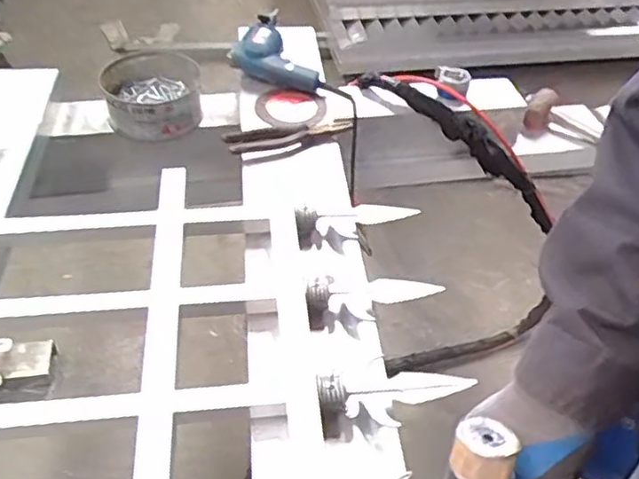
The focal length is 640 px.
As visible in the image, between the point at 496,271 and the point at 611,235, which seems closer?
the point at 611,235

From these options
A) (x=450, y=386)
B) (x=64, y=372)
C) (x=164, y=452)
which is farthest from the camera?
(x=64, y=372)

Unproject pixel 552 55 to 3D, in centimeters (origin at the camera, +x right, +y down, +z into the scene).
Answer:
(87.4, -69.1, 241.5)

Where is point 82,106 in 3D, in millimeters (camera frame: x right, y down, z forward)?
(-418, -234, 1131)

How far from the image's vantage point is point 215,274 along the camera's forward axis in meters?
0.855

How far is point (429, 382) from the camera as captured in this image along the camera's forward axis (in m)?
0.672

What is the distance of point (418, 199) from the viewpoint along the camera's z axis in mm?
1697

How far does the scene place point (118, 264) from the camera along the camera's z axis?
0.853 meters

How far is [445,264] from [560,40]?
1232 millimetres

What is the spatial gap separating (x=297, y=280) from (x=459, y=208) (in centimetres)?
105.5

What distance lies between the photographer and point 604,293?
0.391 metres

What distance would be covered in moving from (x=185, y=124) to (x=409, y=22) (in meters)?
1.702

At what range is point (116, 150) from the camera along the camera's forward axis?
3.642ft

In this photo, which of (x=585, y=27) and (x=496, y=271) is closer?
(x=496, y=271)

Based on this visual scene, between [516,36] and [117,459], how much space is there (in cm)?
203.2

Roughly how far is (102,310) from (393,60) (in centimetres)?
198.2

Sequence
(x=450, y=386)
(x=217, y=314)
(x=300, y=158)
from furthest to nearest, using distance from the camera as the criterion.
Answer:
(x=300, y=158) → (x=217, y=314) → (x=450, y=386)

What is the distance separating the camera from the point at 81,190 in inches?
45.26

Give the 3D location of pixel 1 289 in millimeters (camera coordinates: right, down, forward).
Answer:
(-422, 66, 851)

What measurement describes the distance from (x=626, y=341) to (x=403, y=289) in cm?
39.6

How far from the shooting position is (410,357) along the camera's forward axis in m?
1.488

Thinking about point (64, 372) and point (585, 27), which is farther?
point (585, 27)

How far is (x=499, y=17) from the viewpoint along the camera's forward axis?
250.4 cm
